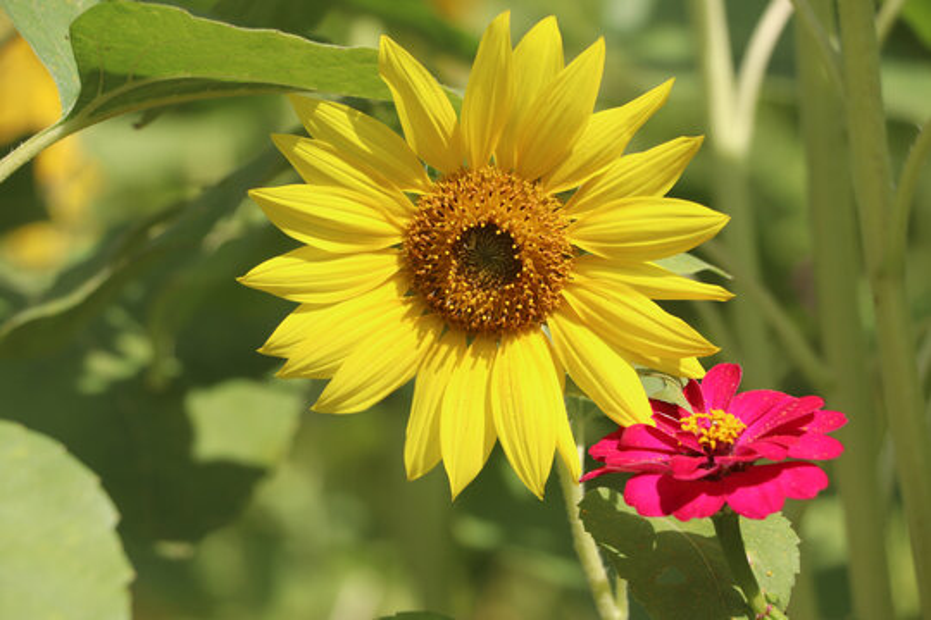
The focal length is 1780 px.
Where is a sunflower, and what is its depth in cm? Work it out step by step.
Location: (487, 254)
Edge pixels: (249, 285), (724, 216)
Size in the image = √((724 − 249)² + (285 − 216)²) = 480 px
Real size ≈ 13.2 cm
Depth = focal length × real size ÷ size in the image = 1780 × 13.2 ÷ 480 = 49.0 cm
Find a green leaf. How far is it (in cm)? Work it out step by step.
Location: (245, 421)
Edge pixels: (193, 427), (299, 412)
Size in the image = √((299 − 193)² + (427 − 412)²) = 107 px
Real size ≈ 4.1 cm
Depth = focal length × real size ÷ size in the image = 1780 × 4.1 ÷ 107 = 68.2 cm
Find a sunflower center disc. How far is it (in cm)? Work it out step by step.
Location: (488, 252)
Edge pixels: (431, 192), (547, 314)
Size in the image = √((547 − 431)² + (314 − 192)²) = 168 px
Real size ≈ 4.8 cm
Depth = focal length × real size ÷ size in the image = 1780 × 4.8 ÷ 168 = 50.9 cm
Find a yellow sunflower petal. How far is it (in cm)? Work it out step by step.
Location: (526, 405)
Edge pixels: (521, 334), (538, 496)
Size in the image = √((538 − 521)² + (496 − 334)²) = 163 px
Real size ≈ 4.4 cm
Depth = focal length × real size ÷ size in the image = 1780 × 4.4 ÷ 163 = 48.0 cm
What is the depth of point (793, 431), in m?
0.451
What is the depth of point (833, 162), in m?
0.609
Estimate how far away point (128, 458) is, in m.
0.661
